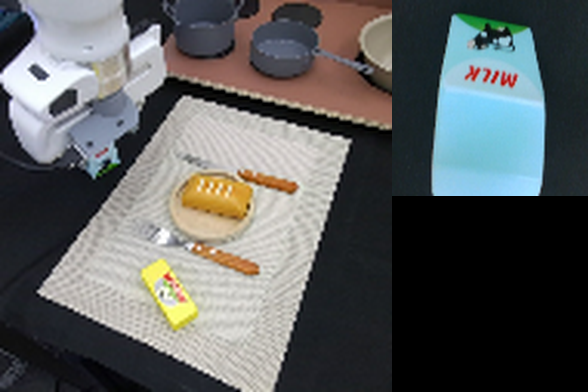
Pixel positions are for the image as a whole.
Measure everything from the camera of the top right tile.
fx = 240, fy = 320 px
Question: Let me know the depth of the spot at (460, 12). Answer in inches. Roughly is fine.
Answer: 5

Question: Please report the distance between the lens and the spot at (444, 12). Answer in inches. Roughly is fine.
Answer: 5

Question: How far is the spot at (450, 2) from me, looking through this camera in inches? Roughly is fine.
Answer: 5

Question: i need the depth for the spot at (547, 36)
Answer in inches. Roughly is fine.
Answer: 6

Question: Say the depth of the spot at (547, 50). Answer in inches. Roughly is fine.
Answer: 6

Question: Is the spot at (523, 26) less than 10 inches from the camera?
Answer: Yes.

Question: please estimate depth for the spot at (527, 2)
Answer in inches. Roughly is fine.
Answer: 5

